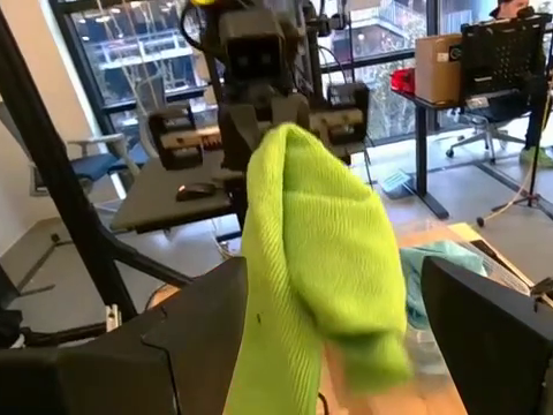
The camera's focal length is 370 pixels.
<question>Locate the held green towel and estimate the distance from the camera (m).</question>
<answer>(x=320, y=265), 0.15 metres</answer>
